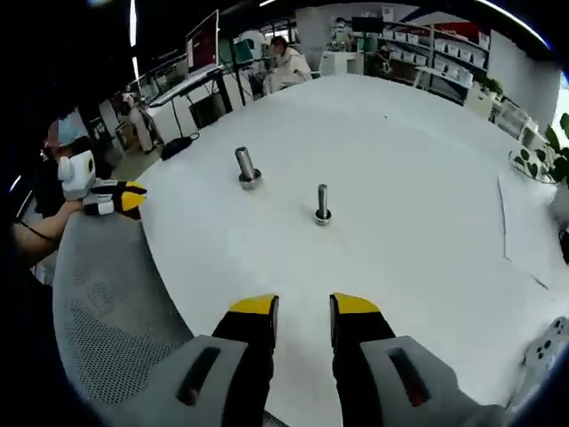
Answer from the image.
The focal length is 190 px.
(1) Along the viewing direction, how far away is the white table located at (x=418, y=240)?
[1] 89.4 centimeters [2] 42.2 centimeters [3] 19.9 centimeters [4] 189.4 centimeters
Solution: 3
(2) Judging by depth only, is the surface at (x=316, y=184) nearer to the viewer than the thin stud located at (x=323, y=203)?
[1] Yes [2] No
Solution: 2
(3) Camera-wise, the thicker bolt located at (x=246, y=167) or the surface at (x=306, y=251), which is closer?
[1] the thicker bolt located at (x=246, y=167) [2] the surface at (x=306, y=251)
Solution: 2
